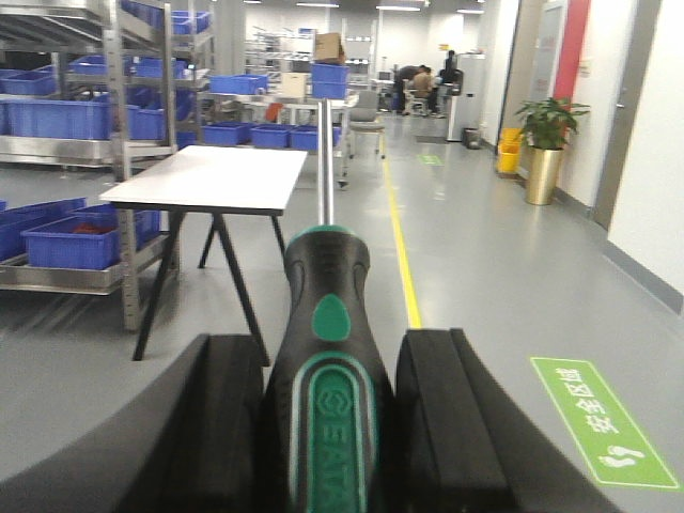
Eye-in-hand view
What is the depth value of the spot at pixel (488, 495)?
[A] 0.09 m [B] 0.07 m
[B] 0.07 m

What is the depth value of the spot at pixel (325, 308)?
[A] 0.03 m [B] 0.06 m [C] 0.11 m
[C] 0.11 m

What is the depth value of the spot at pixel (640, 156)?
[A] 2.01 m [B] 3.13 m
[B] 3.13 m

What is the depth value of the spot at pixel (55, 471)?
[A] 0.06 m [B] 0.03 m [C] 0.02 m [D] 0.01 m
[A] 0.06 m

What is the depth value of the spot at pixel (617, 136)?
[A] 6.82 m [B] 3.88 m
[B] 3.88 m

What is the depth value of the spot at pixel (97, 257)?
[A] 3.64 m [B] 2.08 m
[B] 2.08 m

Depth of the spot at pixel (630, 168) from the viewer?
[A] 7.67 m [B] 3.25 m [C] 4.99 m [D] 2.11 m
[B] 3.25 m

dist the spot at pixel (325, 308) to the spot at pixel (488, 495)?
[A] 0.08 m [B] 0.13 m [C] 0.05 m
[C] 0.05 m

